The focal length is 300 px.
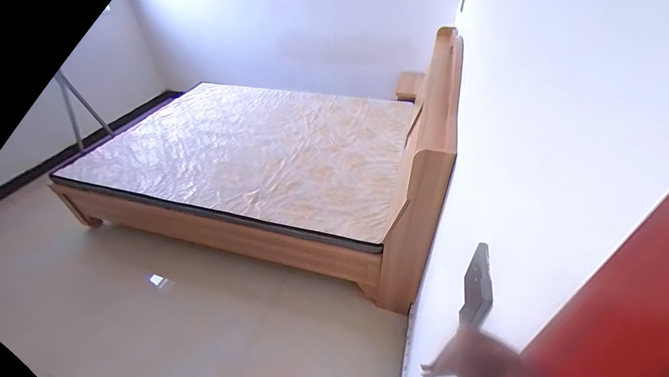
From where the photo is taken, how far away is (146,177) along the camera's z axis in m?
1.770

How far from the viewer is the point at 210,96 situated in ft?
7.928

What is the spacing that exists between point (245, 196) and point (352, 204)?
55.1 centimetres

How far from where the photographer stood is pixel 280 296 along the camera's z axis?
68.37 inches

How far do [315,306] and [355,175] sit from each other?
0.779 meters

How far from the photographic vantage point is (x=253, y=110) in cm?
228.1

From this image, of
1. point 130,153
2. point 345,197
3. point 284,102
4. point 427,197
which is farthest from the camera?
point 284,102

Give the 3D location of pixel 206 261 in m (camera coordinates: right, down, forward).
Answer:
(-0.775, 0.440, 1.818)

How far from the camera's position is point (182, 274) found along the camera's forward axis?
1871 millimetres

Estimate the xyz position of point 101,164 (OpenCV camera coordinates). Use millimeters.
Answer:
(-1431, -149, 1851)

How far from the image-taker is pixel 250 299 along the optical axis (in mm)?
1793

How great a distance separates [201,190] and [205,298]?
71.1 cm

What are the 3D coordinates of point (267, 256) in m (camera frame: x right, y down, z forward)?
(-0.371, 0.378, 1.674)

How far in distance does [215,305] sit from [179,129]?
3.961 feet

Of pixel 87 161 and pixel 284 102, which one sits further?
pixel 284 102

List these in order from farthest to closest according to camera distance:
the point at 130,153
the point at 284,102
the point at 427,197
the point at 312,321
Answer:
the point at 284,102
the point at 130,153
the point at 312,321
the point at 427,197

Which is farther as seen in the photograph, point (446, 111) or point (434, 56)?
point (434, 56)

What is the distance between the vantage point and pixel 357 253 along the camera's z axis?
136.7 centimetres

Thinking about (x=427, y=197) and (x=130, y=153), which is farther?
(x=130, y=153)

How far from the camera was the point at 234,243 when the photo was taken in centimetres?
168.7

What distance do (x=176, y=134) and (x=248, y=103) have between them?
606mm

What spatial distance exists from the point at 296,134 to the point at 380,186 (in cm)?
74.7

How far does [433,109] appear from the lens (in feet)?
3.787
